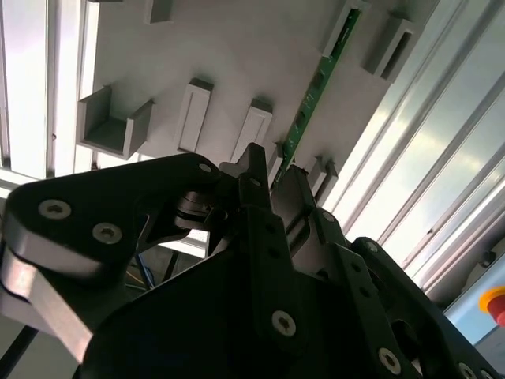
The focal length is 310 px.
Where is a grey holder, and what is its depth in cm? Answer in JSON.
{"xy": [104, 133], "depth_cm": 23.1}
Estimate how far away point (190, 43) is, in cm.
21.5
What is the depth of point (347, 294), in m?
0.081
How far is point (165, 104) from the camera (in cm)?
23.9
